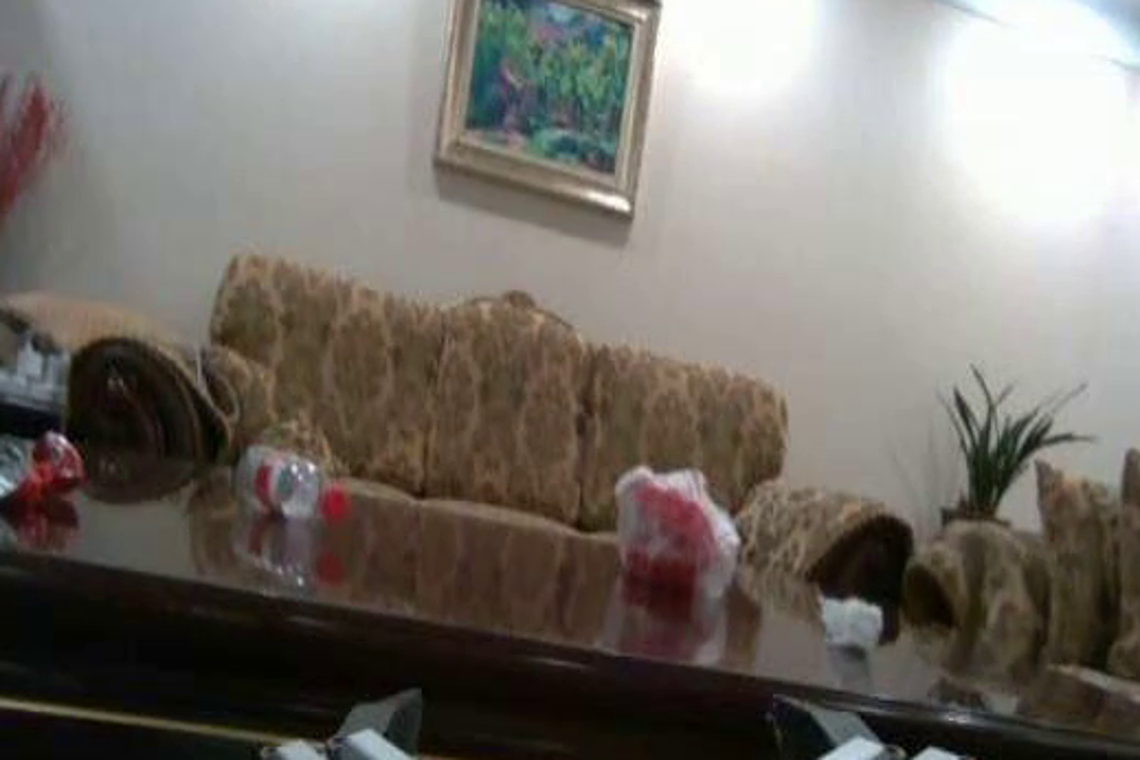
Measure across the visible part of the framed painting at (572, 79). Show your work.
Physical size ≈ 78.6 cm
Edge pixels: (448, 62), (648, 90)
Size in pixels = √((648 − 448)² + (90 − 62)²) = 202 px
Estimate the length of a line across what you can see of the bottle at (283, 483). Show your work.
Physical size ≈ 11.9 cm
Edge pixels: (237, 472), (320, 492)
Size in pixels = √((320 − 237)² + (492 − 472)²) = 85 px
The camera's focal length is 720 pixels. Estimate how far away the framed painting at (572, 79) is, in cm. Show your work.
Depth = focal length × physical size ÷ size in pixels = 720 × 78.6 ÷ 202 = 280.2 cm
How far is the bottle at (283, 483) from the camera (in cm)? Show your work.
Depth = focal length × physical size ÷ size in pixels = 720 × 11.9 ÷ 85 = 100.8 cm
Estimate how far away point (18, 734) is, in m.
0.635
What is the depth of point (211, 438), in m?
1.848
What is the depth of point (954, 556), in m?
1.853
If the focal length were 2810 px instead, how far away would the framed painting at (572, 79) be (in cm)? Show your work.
Depth = focal length × physical size ÷ size in pixels = 2810 × 78.6 ÷ 202 = 1093.4 cm
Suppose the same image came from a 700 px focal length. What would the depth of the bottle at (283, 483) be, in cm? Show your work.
Depth = focal length × physical size ÷ size in pixels = 700 × 11.9 ÷ 85 = 98.0 cm
